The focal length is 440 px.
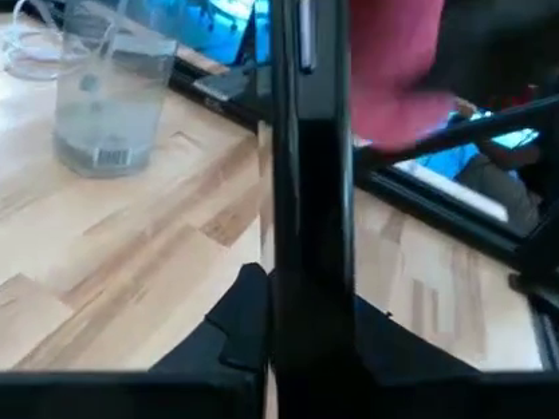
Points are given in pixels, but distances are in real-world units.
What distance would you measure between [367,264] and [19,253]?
294 millimetres

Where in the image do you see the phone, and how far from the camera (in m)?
[310, 169], 0.068 m

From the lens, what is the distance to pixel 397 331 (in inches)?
2.88

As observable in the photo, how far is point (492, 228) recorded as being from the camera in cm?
53.2

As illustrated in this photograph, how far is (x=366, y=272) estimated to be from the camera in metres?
0.41

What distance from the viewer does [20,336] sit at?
0.748 feet

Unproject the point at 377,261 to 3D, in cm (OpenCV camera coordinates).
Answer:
(9.4, 5.1, 42.9)

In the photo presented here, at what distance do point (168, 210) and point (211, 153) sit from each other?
0.424 feet

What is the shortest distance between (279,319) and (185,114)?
1.629 ft

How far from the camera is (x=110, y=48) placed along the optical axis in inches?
12.41

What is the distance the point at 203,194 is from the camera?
40.9 centimetres

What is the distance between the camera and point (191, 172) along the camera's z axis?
0.43 m

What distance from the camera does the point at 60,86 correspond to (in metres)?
0.34

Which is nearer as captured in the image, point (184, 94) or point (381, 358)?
point (381, 358)

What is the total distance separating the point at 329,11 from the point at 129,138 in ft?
1.06

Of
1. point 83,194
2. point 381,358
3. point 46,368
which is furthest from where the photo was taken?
point 83,194

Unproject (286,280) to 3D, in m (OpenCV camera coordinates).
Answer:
(0.001, 0.012, 0.071)

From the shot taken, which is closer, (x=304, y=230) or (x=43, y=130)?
(x=304, y=230)
